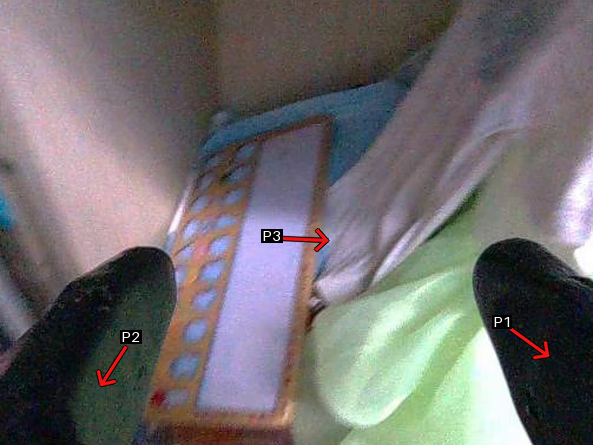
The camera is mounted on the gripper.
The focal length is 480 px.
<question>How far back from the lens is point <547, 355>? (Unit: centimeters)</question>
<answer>7.3</answer>
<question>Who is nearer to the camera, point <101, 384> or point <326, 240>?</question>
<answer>point <101, 384></answer>
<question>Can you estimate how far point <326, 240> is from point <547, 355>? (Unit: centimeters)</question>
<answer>35.7</answer>
